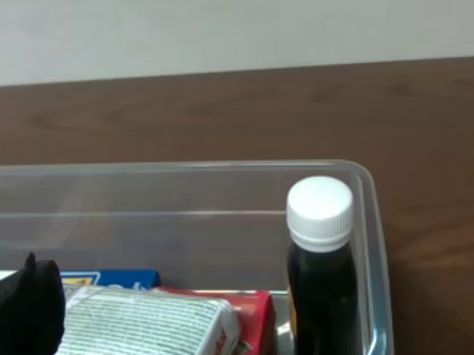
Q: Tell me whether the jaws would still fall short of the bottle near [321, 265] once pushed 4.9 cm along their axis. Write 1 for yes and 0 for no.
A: 1
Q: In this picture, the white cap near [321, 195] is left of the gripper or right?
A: Confirmed: right.
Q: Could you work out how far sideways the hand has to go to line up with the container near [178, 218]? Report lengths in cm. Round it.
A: Should be 7 cm to the left.
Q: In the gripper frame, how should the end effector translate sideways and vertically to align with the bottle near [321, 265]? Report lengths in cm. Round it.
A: The alignment correction needed for the bottle near [321, 265] in gripper coordinates is 1 cm to the right and 6 cm down.
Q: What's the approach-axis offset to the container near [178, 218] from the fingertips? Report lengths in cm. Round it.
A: Looks like 16 cm.
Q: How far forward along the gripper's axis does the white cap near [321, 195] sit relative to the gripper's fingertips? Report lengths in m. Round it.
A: 0.10 m along the approach axis.
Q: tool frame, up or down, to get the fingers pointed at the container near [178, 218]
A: For pointing at the container near [178, 218], the required vertical shift in the end effector's frame is down.
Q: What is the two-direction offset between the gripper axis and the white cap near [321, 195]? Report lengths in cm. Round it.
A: You'd move 1 cm to the right and 4 cm down.
